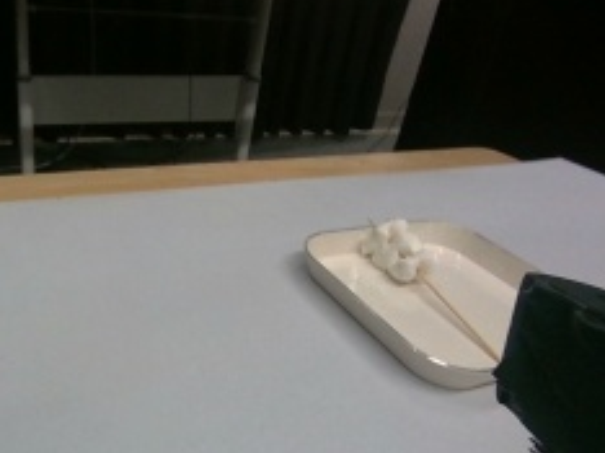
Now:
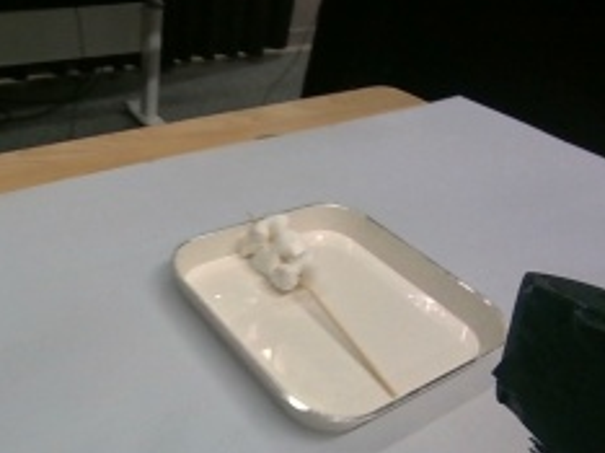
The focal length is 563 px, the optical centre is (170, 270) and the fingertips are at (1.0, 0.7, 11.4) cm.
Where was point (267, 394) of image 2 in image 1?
[390, 353]
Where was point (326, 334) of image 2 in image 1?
[441, 317]
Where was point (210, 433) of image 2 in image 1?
[343, 374]
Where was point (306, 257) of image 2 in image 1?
[424, 254]
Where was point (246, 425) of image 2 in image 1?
[373, 373]
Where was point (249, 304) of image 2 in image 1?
[372, 288]
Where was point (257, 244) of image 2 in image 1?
[377, 244]
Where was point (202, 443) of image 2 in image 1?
[336, 380]
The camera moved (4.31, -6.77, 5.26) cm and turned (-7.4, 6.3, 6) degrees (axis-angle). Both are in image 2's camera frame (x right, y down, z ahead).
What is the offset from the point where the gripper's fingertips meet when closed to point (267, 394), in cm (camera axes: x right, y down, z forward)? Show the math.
Same point in image 1: (390, 353)
Lens distortion: small
Without the rotation = (390, 353) rotated by (7.4, -6.3, -6) degrees = (323, 259)
Shift in y = 259 - 394 = -135 px
Pixels from centre = 259 - 270 = -11 px
Depth = (focal length · move down - pixels from centre · move ahead) / shift = (563 · (-6.77) - (-11) · 5.26) / (-135) = (-3811.51 - (-57.86)) / (-135) = -3753.65 / (-135) = 27.8 cm
Right of the camera = (x - centre x) · depth / focal length = (267 - 170) · 27.8 / 563 = 4.8 cm
Down from the camera = (y - centre y) · depth / focal length = (394 - 270) · 27.8 / 563 = 6.1 cm
From the fingertips = (right, down, depth) - fingertips = (4.8, 6.1, 27.8) - (1.0, 0.7, 11.4) = (3.8, 5.4, 16.4) cm
Would closing now pinch that exact spot? no
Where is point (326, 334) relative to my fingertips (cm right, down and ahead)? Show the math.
Same point in image 1: (441, 317)
Lens distortion: small
Without the rotation = (441, 317) rotated by (7.4, -6.3, -6) degrees = (368, 220)
Shift in y = 220 - 334 = -114 px
Pixels from centre = 220 - 270 = -50 px
Depth = (focal length · move down - pixels from centre · move ahead) / shift = (563 · (-6.77) - (-50) · 5.26) / (-114) = (-3811.51 - (-263)) / (-114) = -3548.51 / (-114) = 31.1 cm
Right of the camera = (x - centre x) · depth / focal length = (326 - 170) · 31.1 / 563 = 8.6 cm
Down from the camera = (y - centre y) · depth / focal length = (334 - 270) · 31.1 / 563 = 3.5 cm
From the fingertips = (right, down, depth) - fingertips = (8.6, 3.5, 31.1) - (1.0, 0.7, 11.4) = (7.6, 2.8, 19.7) cm
Would closing now pinch that exact spot? no
